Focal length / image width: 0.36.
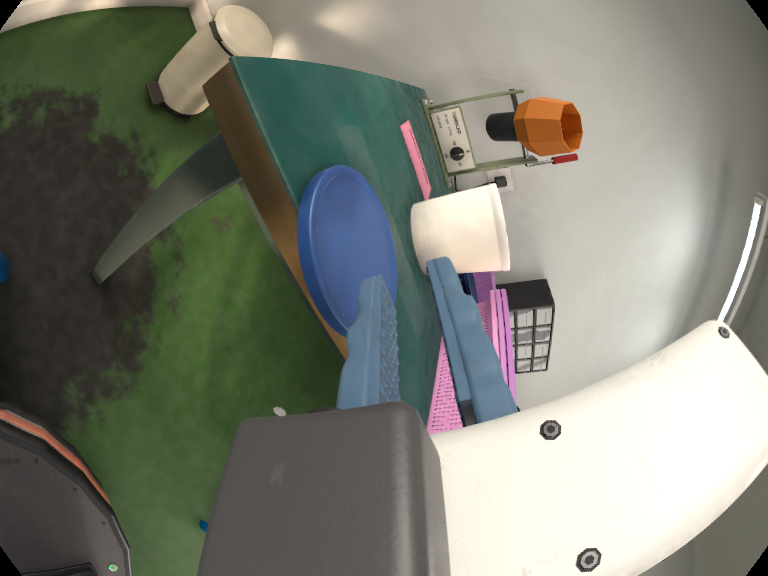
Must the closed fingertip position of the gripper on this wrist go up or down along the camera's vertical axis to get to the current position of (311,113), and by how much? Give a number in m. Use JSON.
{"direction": "up", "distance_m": 0.113}

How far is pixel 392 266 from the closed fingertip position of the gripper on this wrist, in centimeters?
9.4

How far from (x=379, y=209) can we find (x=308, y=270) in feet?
0.346

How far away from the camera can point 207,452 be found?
66.1 cm

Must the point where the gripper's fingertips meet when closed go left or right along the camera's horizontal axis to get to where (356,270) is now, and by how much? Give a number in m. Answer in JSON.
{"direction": "left", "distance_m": 0.020}

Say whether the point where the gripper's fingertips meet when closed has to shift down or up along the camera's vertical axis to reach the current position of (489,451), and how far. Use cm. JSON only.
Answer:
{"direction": "down", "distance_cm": 2.8}

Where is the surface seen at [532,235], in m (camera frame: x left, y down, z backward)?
(-0.550, -0.194, -0.920)

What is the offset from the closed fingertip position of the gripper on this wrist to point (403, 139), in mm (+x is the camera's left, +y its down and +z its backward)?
(-24, -208, -213)

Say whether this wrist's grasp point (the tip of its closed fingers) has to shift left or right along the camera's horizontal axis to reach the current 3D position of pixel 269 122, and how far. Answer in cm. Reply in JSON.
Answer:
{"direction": "left", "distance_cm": 6.1}

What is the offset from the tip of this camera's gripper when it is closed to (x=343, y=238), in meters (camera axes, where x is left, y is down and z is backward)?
(0.027, -0.031, -0.023)

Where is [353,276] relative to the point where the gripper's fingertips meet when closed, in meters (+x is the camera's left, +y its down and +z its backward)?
(0.021, -0.008, -0.030)

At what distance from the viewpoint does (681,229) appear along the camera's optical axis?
0.659 metres

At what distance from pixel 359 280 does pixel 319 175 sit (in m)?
0.068

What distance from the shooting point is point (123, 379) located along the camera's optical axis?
47.5 centimetres

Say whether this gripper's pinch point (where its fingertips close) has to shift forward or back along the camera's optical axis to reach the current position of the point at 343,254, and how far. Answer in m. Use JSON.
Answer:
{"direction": "forward", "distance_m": 0.022}

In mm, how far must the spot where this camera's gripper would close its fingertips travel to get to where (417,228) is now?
193

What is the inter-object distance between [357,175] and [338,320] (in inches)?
4.05

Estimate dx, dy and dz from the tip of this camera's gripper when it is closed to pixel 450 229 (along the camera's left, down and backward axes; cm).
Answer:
(-7.0, -6.6, -15.9)

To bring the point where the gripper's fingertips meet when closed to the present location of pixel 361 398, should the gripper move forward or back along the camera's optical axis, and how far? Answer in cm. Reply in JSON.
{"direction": "back", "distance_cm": 6.2}

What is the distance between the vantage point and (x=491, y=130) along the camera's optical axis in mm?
635
